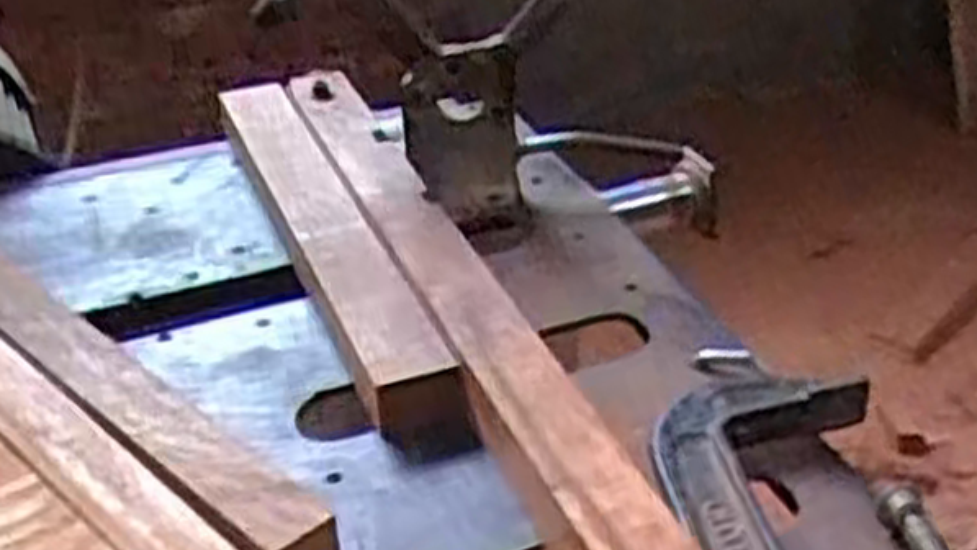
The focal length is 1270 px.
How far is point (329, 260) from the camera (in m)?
0.725
